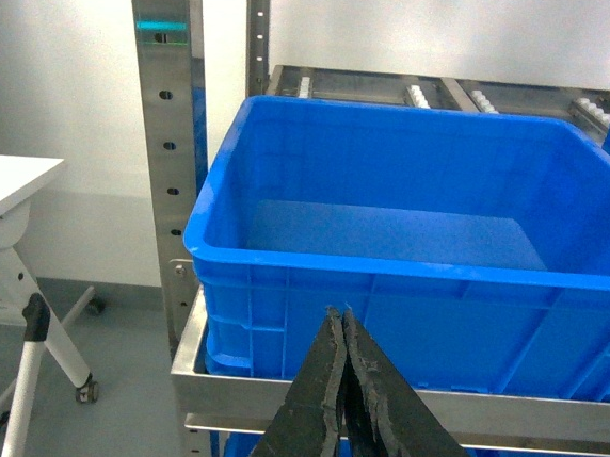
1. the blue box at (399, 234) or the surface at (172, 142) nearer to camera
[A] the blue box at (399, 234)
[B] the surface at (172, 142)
B
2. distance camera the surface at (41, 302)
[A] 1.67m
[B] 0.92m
B
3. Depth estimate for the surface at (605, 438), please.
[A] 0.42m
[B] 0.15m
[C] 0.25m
A
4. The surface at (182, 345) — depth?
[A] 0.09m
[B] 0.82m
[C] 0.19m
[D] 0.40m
D
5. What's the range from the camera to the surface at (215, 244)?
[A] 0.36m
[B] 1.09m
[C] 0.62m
A
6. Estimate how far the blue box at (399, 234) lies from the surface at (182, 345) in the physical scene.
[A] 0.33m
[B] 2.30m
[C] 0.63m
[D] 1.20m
A
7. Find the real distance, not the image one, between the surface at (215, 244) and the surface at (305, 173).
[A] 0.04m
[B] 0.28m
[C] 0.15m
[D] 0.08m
B
